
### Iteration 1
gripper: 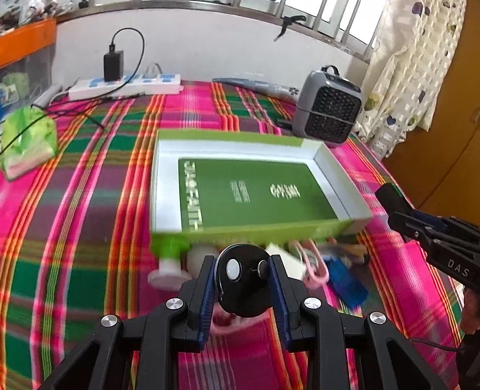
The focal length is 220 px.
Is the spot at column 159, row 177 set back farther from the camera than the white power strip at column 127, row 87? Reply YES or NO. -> NO
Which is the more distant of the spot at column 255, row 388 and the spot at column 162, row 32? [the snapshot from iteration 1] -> spot at column 162, row 32
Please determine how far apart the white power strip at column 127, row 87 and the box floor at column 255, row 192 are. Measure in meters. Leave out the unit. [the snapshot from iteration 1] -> 0.347

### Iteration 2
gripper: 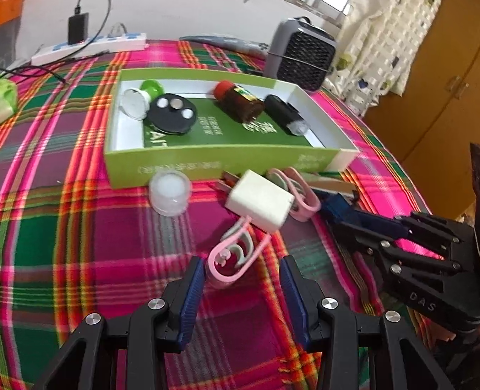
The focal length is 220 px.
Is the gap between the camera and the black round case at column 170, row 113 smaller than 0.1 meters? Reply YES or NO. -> NO
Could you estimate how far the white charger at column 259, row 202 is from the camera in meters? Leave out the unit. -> 0.145
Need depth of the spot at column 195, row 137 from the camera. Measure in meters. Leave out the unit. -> 0.193
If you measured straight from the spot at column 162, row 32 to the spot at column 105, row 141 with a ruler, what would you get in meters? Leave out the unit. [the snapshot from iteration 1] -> 0.426
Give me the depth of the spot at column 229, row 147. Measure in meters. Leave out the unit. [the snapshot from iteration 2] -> 0.145
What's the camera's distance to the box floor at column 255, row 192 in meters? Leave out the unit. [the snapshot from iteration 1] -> 0.252
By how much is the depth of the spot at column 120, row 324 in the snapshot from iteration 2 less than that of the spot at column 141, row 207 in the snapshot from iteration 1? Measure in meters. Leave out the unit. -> 0.139
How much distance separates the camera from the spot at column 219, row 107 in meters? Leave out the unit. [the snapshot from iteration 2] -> 0.240
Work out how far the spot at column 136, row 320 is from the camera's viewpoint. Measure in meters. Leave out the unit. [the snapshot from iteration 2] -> 0.063
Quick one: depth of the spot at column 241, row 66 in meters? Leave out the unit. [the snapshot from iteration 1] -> 0.599
